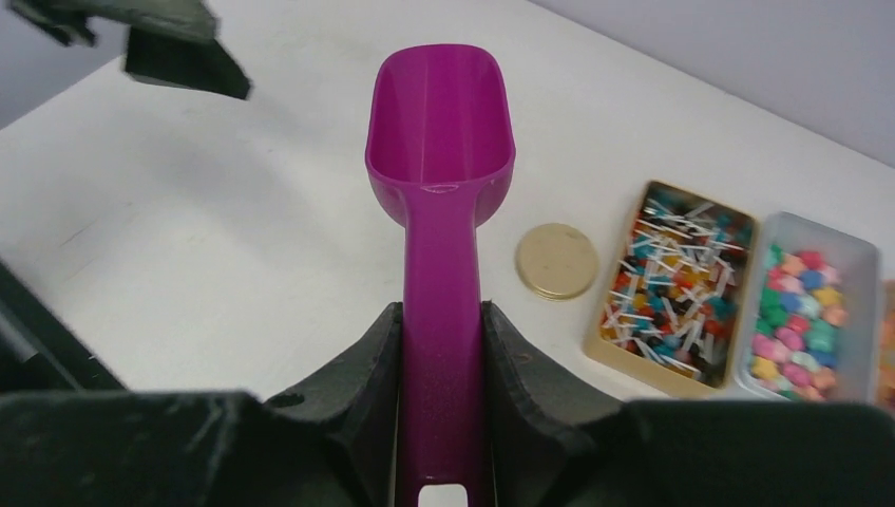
gripper opening for the gold lid @ [557, 263] ... 3.2 inches
proximity winner the scoop @ [439, 139] vs the gold lid @ [557, 263] ... the scoop
